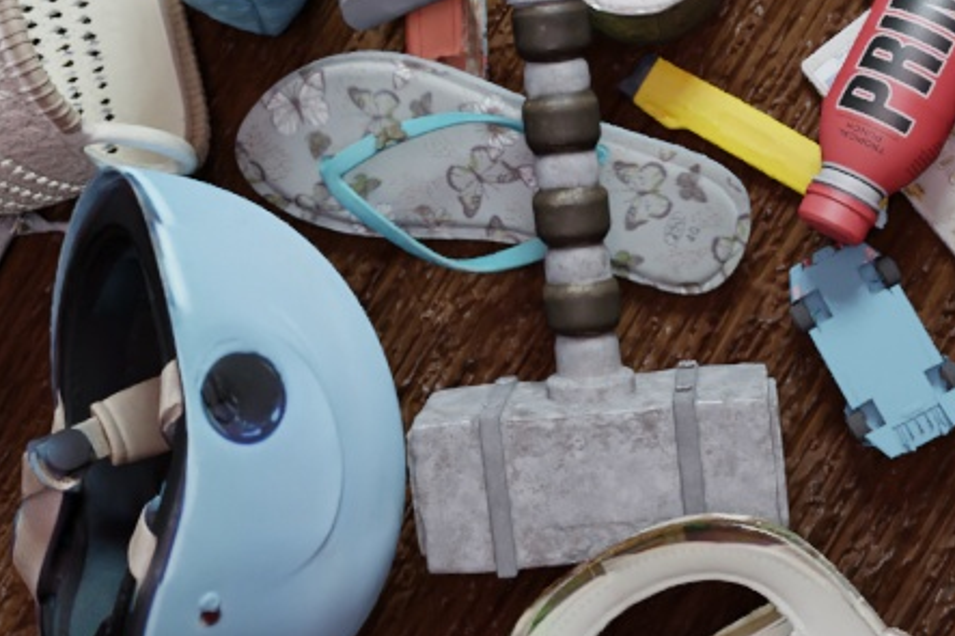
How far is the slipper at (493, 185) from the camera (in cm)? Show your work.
Opposite edges: (240, 124), (752, 215)
True span across the line of sight ≈ 26.1 cm
Span in pixels = √((752 − 240)² + (215 − 124)²) = 520 px
Focal length ≈ 1980 px
Distance from the camera = focal length × true span ÷ span in pixels = 1980 × 26.1 ÷ 520 = 99.4 cm
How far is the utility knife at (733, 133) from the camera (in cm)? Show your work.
Opposite edges: (628, 75), (819, 170)
True span across the line of sight ≈ 10.9 cm
Span in pixels = √((819 − 628)² + (170 − 75)²) = 213 px
Distance from the camera = focal length × true span ÷ span in pixels = 1980 × 10.9 ÷ 213 = 101.3 cm
